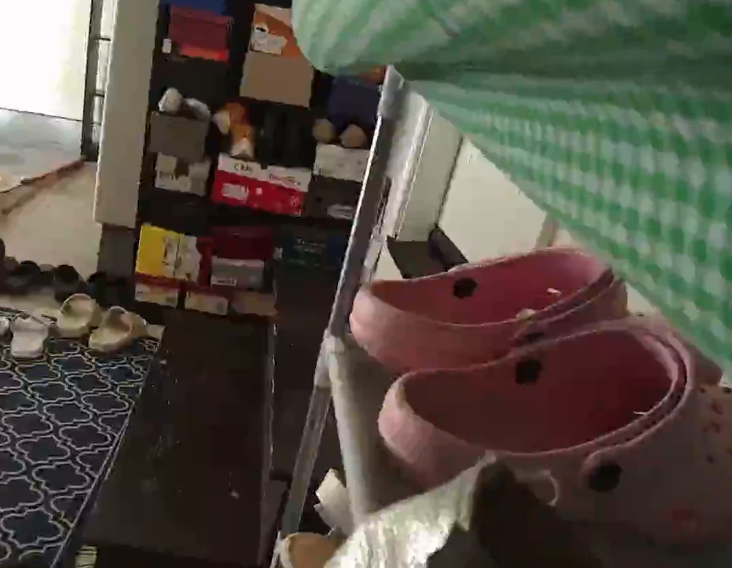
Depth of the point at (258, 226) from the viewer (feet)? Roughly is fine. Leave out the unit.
7
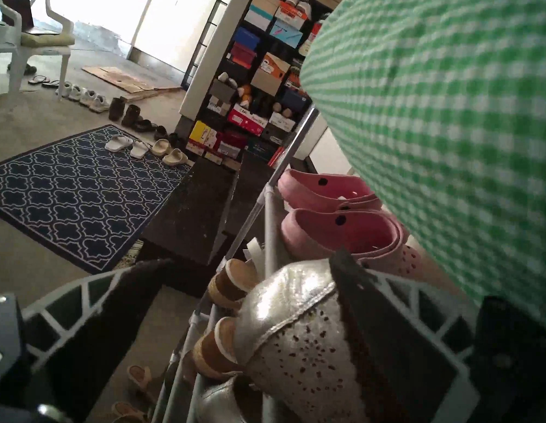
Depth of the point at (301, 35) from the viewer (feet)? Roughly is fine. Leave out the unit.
5
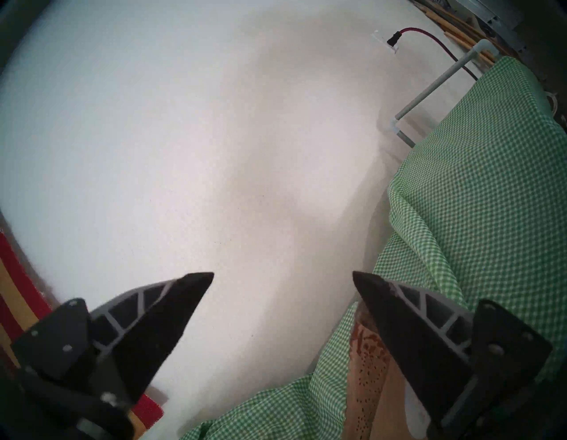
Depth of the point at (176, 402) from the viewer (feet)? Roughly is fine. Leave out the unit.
1
